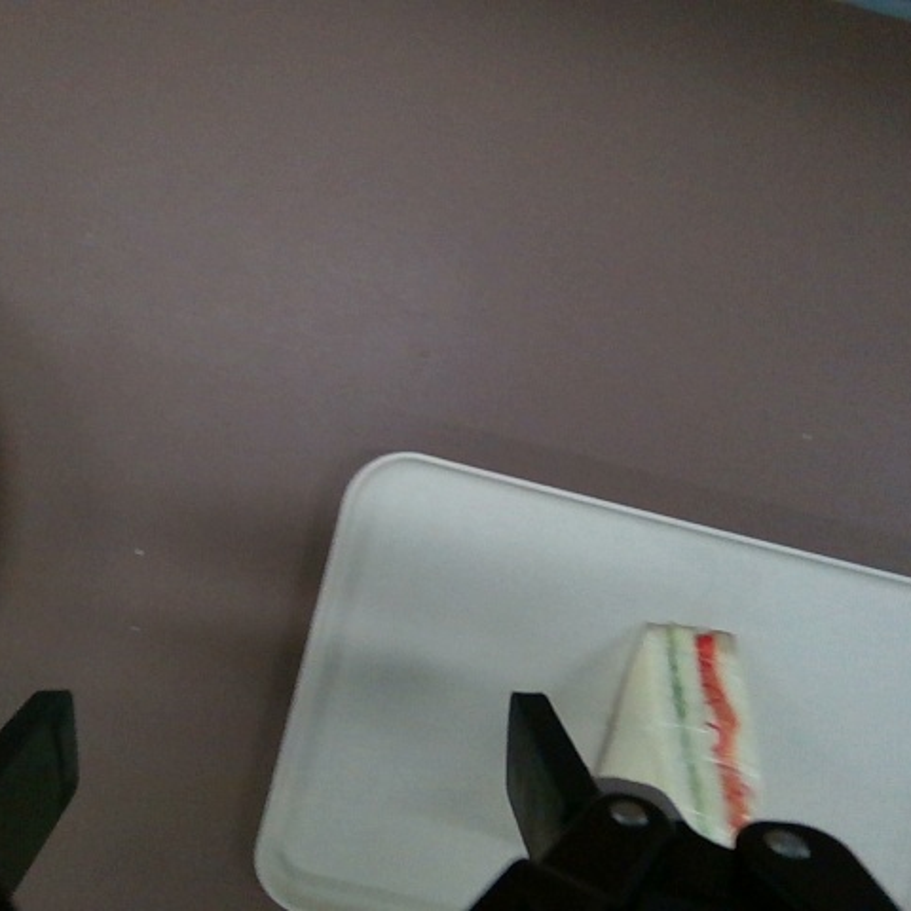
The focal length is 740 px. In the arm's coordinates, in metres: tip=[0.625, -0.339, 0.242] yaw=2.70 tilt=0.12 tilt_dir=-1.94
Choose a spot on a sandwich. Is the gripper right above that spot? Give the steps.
Sandwich: at (689, 731)
Going straight down, the gripper lands at: (332, 542)
Error right in the picture ≈ 0.167 m
Error up in the picture ≈ -0.080 m
Picture right, in the arm's axes = (cos(yaw), sin(yaw)) = (cos(2.70), sin(2.70)) = (-0.904, 0.427)
Picture up, in the arm's axes = (-sin(yaw), cos(yaw)) = (-0.427, -0.904)
Move = error right × picture right + error up × picture up = 0.167 × (-0.904, 0.427) + (-0.080) × (-0.427, -0.904) = (-0.117, 0.144) m
New position = tip + move = (0.625, -0.339) + (-0.117, 0.144) = (0.508, -0.195) m
Length of the move = √((-0.117)² + 0.144²) = 0.186 m
Lined up (within 0.02 m)? 0.186 ≥ 0.02, so no
